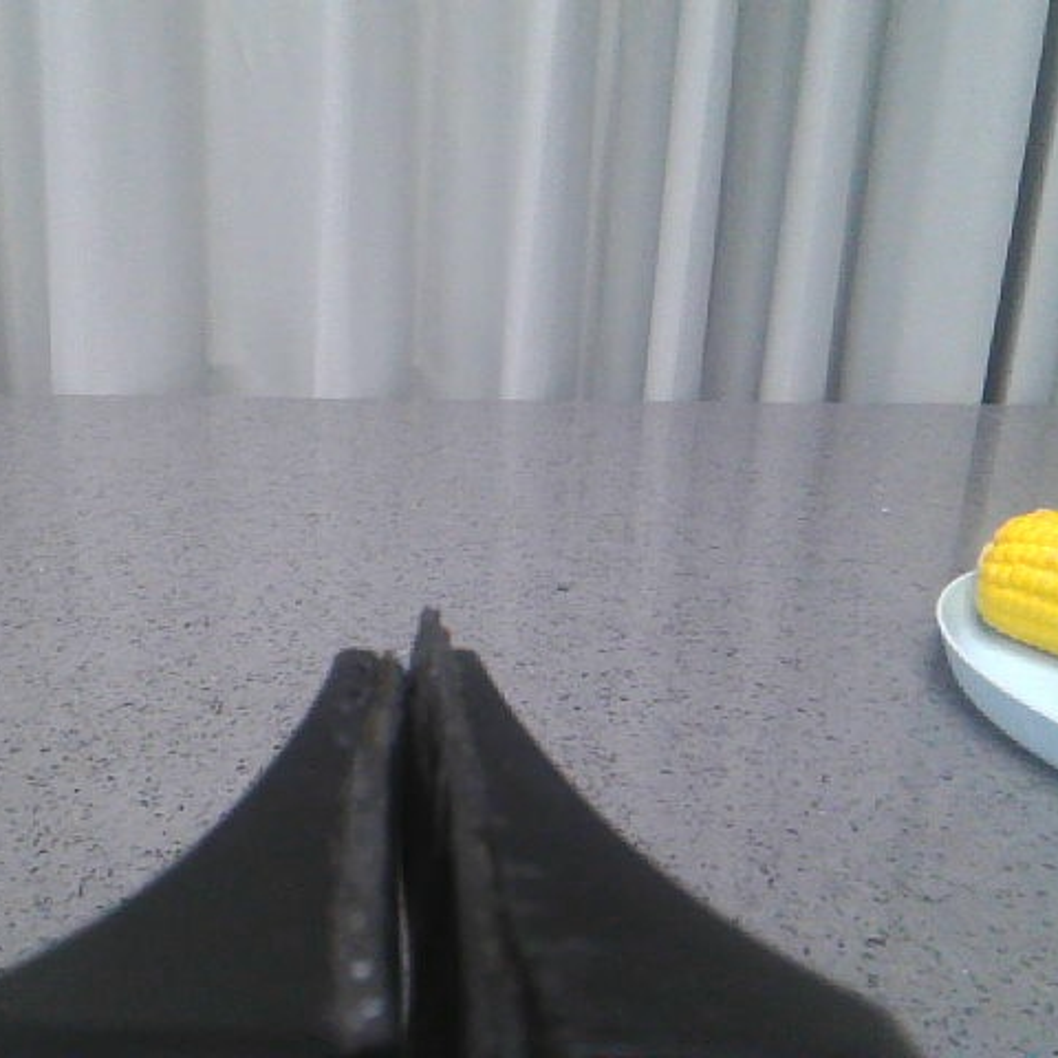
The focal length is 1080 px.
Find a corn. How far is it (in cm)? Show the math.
Position in the image: (1050, 563)
Opposite edges: (1045, 510), (1045, 649)
Size in pixels = 649 - 510 = 139 px
True size ≈ 4.9 cm
Depth = focal length × true size / size in pixels = 1080 × 4.9 / 139 = 38.1 cm
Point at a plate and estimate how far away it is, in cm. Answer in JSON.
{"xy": [1030, 710], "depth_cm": 30.6}
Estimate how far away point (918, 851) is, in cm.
27.6
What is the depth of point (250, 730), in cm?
32.4
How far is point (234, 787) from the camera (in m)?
0.296
